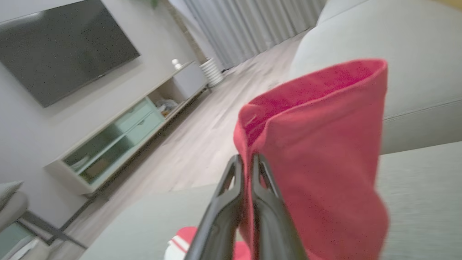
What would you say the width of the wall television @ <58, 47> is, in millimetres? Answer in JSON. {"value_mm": 729}
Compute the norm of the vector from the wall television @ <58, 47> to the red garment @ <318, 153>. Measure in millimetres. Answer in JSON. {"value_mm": 2641}
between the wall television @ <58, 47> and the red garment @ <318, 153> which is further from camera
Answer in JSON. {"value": "wall television"}
